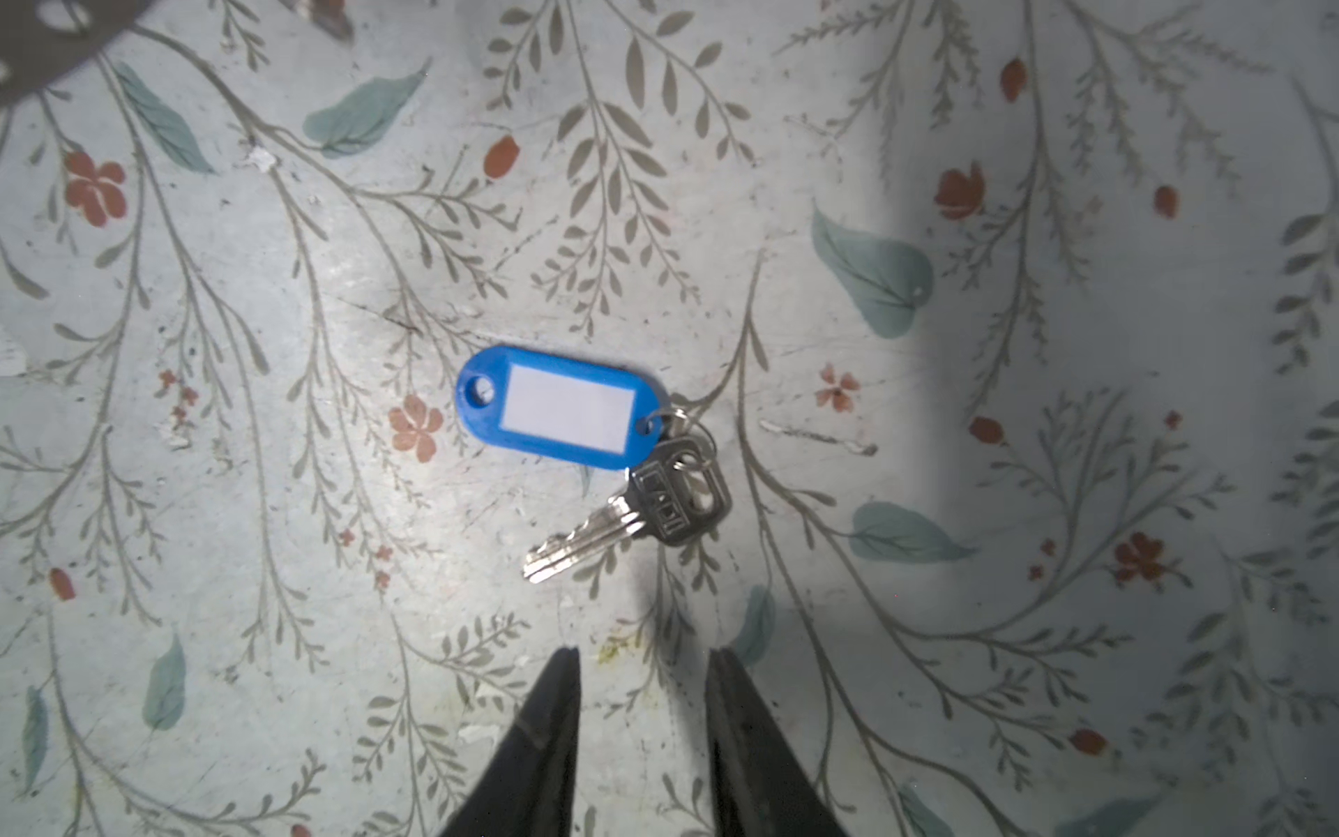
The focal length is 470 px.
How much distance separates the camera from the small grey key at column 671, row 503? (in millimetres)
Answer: I'd say 115mm.
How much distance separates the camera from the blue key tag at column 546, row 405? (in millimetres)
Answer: I'd say 110mm.
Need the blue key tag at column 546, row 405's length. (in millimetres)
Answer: 49mm or so.
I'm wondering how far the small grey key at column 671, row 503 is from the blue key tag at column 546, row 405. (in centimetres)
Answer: About 3.8cm.
